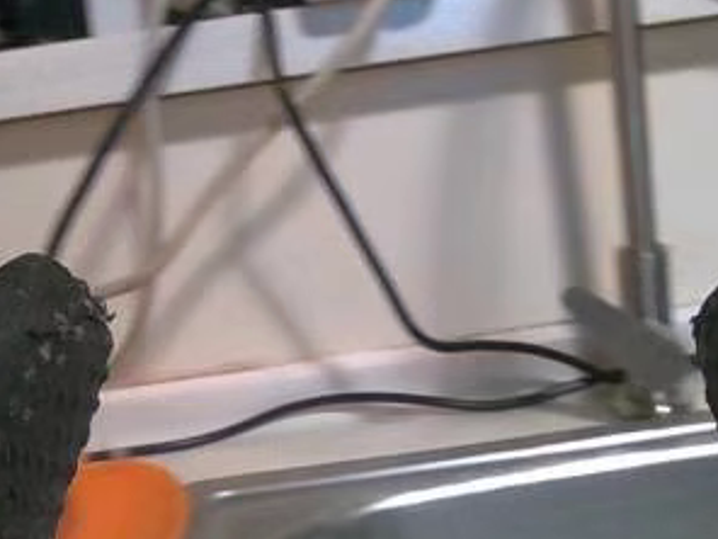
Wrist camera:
How far from the camera would you say point [466, 331] is in inches? Say it as you would aloud. twenty-three inches
what is distance of point [185, 195] to the camera
In inches, please. Say it as you would aloud. twenty-two inches
distance from camera to point [624, 120] in inches? Say it as you would aloud. nineteen inches
How far is point [209, 1] located from point [466, 331] in inches? Say it as you would aloud. nine inches
